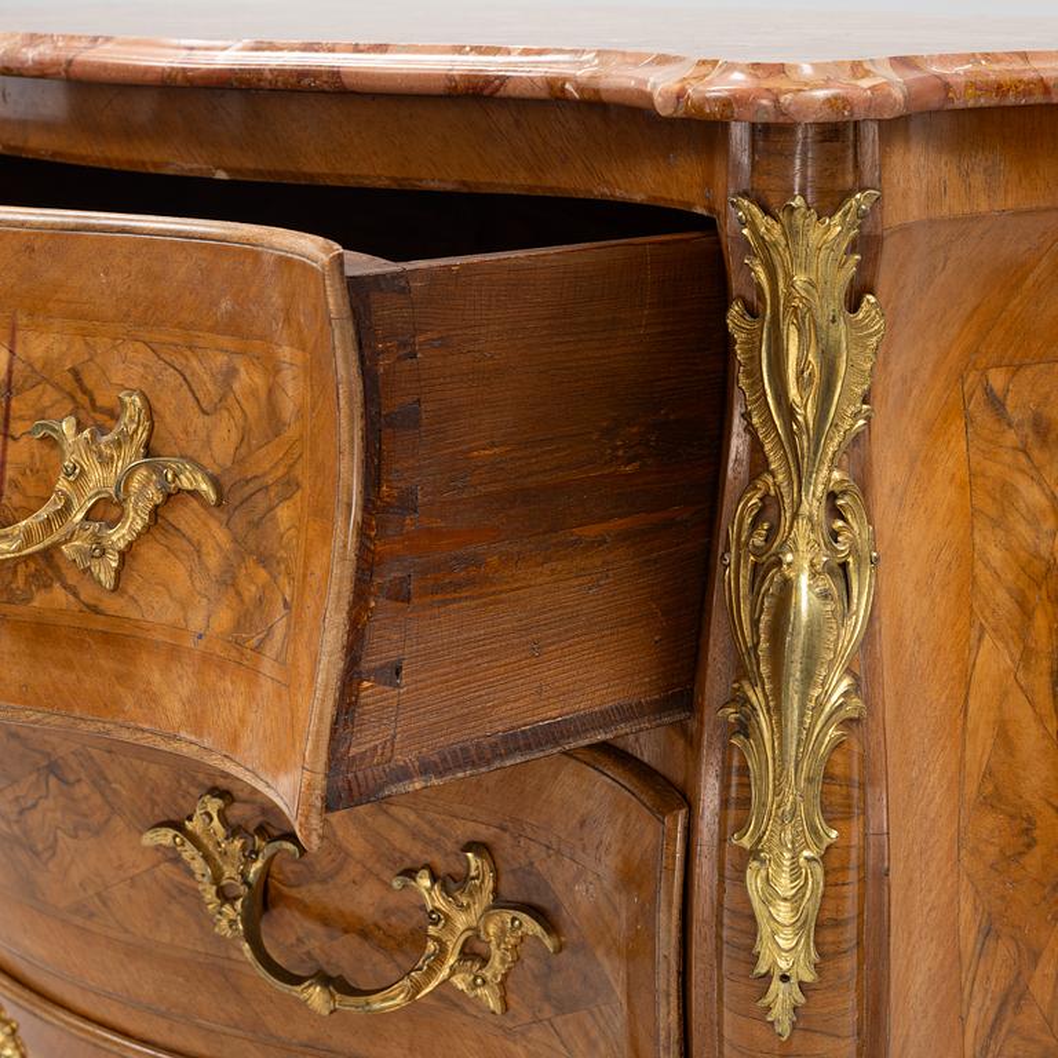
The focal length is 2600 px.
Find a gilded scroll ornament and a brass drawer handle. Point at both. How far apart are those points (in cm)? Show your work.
Gilded scroll ornament: pixel (801, 564), depth ≈ 83.4 cm
Brass drawer handle: pixel (325, 993), depth ≈ 102.8 cm
Difference in the image plane ≈ 24.0 cm
Depth difference = 102.8 − 83.4 = 19.4 cm
Total distance = √(difference in the image plane² + depth difference²) = √(24.0² + 19.4²) = 30.9 cm
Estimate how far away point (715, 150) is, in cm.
81.0
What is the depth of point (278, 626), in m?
0.835
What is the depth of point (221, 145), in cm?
96.5
